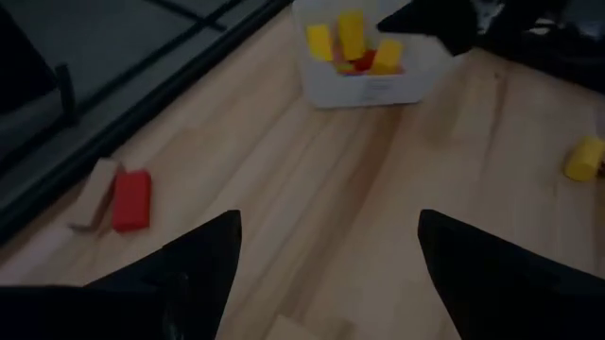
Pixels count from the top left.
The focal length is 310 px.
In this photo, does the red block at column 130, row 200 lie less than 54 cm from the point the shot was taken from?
yep
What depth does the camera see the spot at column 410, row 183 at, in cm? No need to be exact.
The depth is 36 cm.
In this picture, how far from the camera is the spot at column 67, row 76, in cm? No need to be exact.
155 cm, roughly.
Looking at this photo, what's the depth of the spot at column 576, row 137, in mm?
434 mm from the camera.
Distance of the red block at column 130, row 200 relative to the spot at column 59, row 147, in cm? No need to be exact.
About 138 cm.
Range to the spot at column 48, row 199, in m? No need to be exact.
Approximately 0.30 m.
